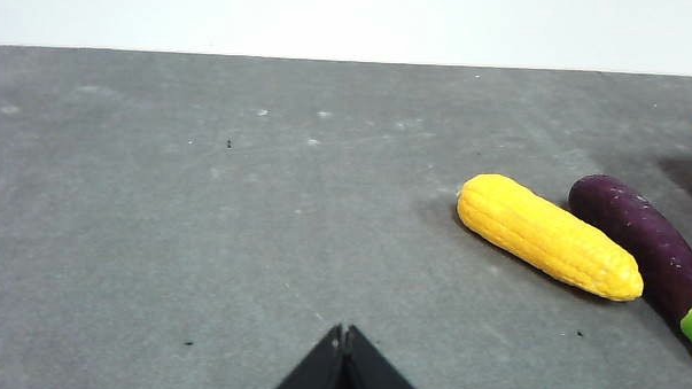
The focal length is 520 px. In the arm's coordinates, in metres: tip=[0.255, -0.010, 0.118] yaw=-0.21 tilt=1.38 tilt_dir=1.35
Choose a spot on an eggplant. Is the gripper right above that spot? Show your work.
Eggplant: pixel (601, 200)
Going straight down, the gripper lands: below the picture
Error right in the picture ≈ 0.190 m
Error up in the picture ≈ 0.235 m
Picture right, in the arm's axes = (cos(yaw), sin(yaw)) = (cos(-0.21), sin(-0.21)) = (0.978, -0.208)
Picture up, in the arm's axes = (-sin(yaw), cos(yaw)) = (0.208, 0.978)
Move = error right × picture right + error up × picture up = 0.190 × (0.978, -0.208) + 0.235 × (0.208, 0.978) = (0.235, 0.190) m
New position = tip + move = (0.255, -0.010) + (0.235, 0.190) = (0.490, 0.180) m
Length of the move = √(0.235² + 0.190²) = 0.302 m
Lined up (within 0.02 m)? 0.302 ≥ 0.02, so no
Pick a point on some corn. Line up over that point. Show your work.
Corn: pixel (497, 208)
Going straight down, the gripper lands: below the picture
Error right in the picture ≈ 0.111 m
Error up in the picture ≈ 0.215 m
Picture right, in the arm's axes = (cos(yaw), sin(yaw)) = (cos(-0.21), sin(-0.21)) = (0.978, -0.208)
Picture up, in the arm's axes = (-sin(yaw), cos(yaw)) = (0.208, 0.978)
Move = error right × picture right + error up × picture up = 0.111 × (0.978, -0.208) + 0.215 × (0.208, 0.978) = (0.153, 0.187) m
New position = tip + move = (0.255, -0.010) + (0.153, 0.187) = (0.408, 0.177) m
Length of the move = √(0.153² + 0.187²) = 0.242 m
Lined up before the move (within 0.02 m)? 0.242 ≥ 0.02, so no
